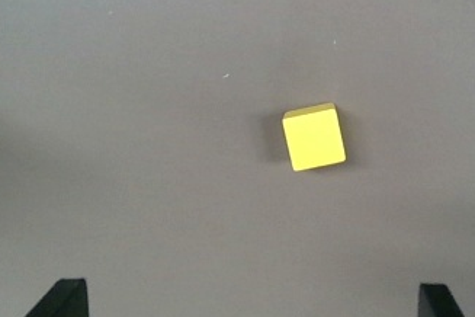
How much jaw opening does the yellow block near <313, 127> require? 0.050m.
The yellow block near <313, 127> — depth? 0.512m.
